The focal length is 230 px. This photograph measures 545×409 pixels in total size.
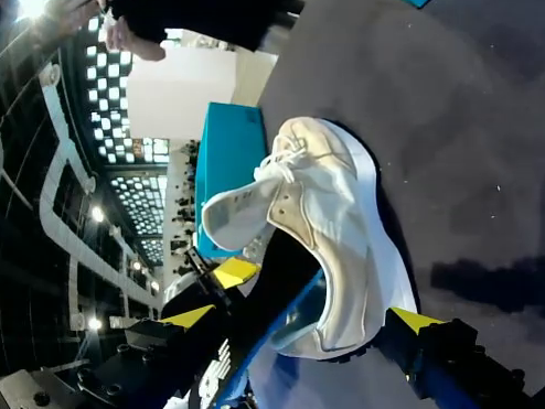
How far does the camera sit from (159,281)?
6656 mm

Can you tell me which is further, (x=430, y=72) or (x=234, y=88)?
(x=234, y=88)

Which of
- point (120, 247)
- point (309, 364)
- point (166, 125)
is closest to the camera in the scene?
point (309, 364)

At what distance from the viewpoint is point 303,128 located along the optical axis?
0.853 ft

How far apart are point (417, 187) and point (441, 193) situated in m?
0.026

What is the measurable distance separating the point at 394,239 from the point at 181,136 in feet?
21.324

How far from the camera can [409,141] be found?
0.179 metres

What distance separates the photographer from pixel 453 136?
0.444 feet

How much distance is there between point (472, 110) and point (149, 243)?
8198 millimetres

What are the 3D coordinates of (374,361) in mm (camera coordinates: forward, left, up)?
(196, -109, -173)

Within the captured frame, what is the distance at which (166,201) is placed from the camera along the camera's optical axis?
6.656 m

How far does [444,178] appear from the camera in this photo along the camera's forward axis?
146 millimetres

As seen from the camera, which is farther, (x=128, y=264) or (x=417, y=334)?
(x=128, y=264)

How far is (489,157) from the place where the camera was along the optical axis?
0.352 ft

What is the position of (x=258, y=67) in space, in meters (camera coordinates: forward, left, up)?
(3.573, 0.309, 2.401)

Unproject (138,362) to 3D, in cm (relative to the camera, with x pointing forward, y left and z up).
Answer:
(5.5, 4.7, -5.0)

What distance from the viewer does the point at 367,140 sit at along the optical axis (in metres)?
0.231

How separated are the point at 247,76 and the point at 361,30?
4.679 m

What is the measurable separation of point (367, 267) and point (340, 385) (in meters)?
0.219

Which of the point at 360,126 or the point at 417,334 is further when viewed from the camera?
the point at 360,126

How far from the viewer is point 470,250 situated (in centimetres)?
12.0

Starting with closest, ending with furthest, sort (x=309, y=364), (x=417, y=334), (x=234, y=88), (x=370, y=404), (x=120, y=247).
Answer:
(x=417, y=334) < (x=370, y=404) < (x=309, y=364) < (x=234, y=88) < (x=120, y=247)

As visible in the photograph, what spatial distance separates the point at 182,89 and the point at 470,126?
573.2 centimetres
